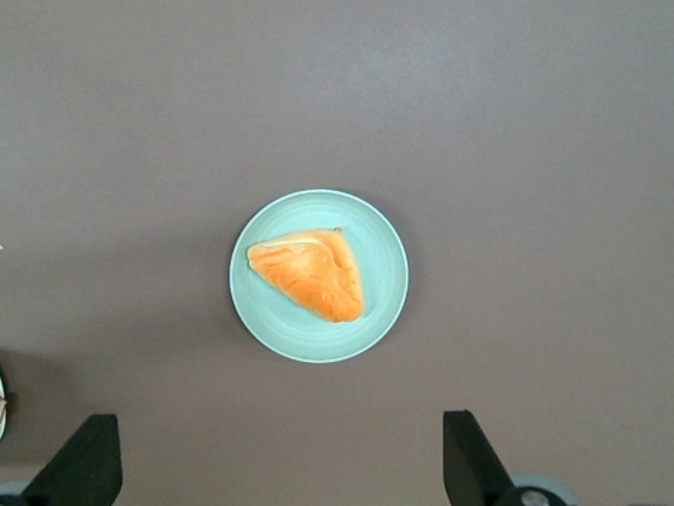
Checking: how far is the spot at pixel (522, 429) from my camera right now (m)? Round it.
Approx. 0.69 m.
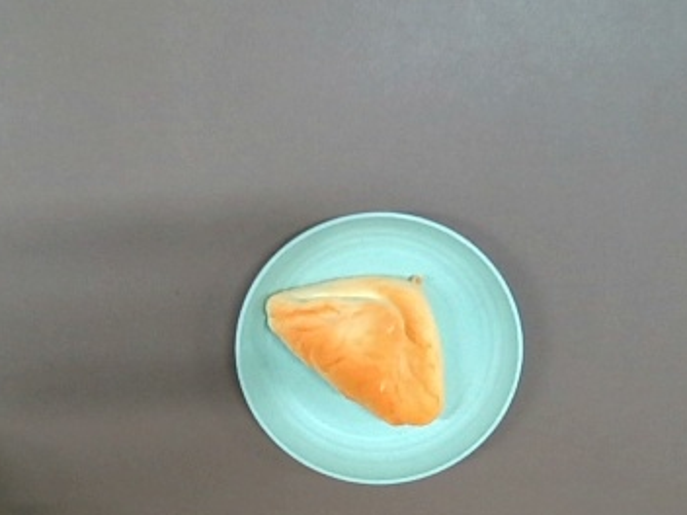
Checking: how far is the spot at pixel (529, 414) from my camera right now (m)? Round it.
Approx. 0.55 m.
